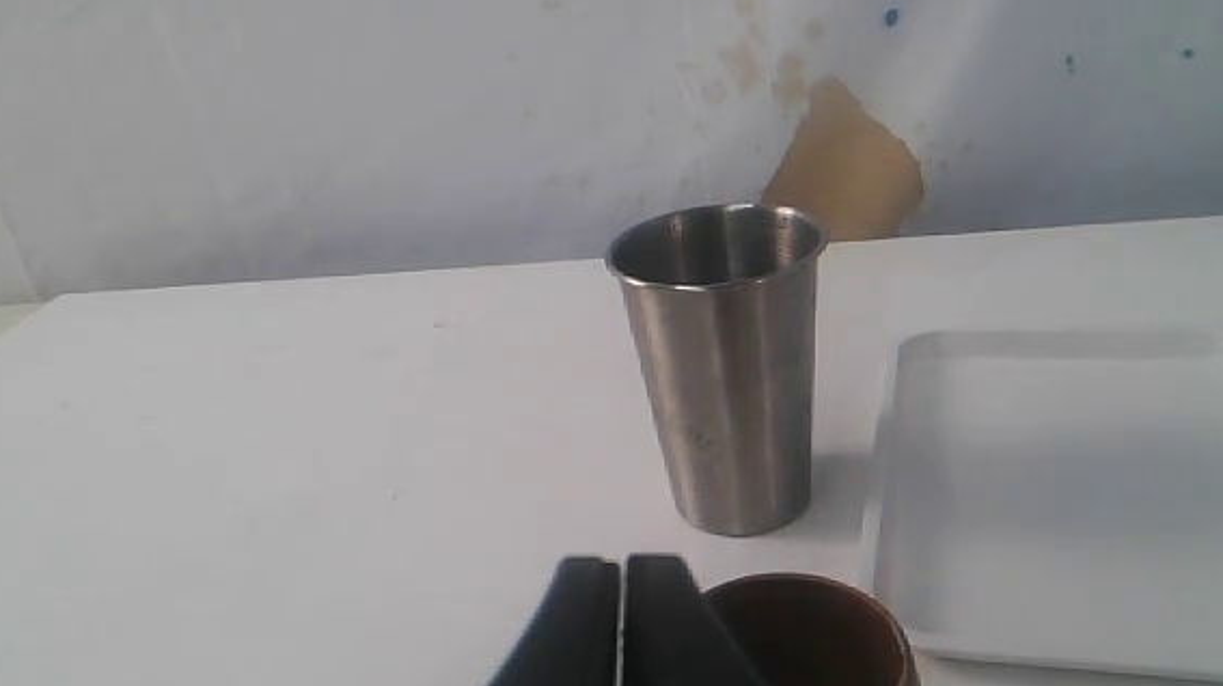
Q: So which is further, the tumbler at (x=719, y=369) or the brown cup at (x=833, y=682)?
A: tumbler
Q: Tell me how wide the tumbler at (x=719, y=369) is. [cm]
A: 6.6
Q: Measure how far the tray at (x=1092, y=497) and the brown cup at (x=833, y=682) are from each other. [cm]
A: 18.6
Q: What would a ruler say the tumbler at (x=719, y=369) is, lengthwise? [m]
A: 0.136
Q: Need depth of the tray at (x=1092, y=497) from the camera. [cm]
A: 42.3
